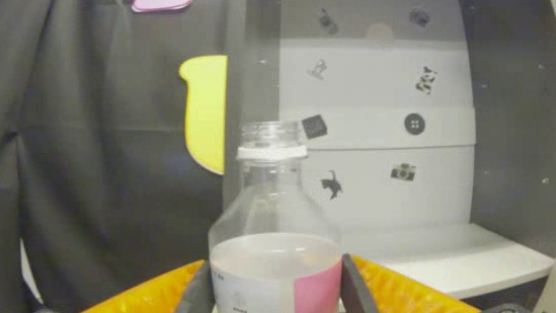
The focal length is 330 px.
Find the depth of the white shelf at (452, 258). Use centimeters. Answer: Around 39.0 centimeters
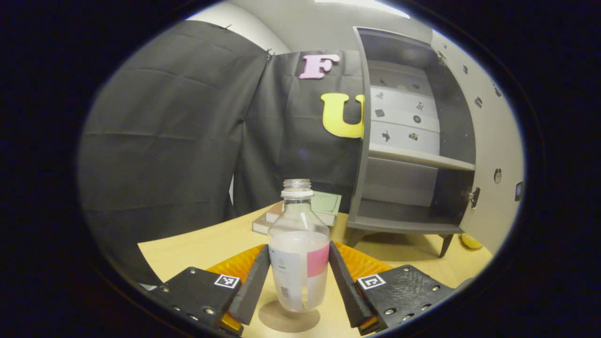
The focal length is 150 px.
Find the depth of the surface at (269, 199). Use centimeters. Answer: Around 101.2 centimeters
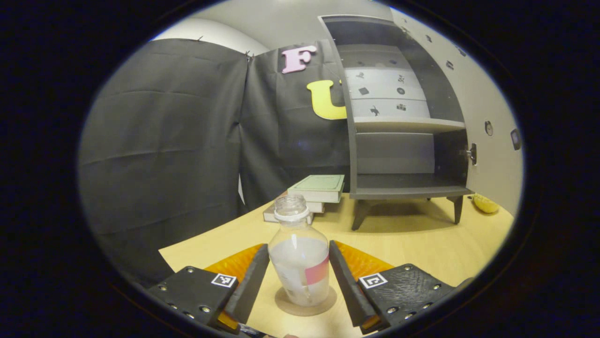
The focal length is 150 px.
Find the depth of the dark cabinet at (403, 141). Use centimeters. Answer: Around 51.4 centimeters
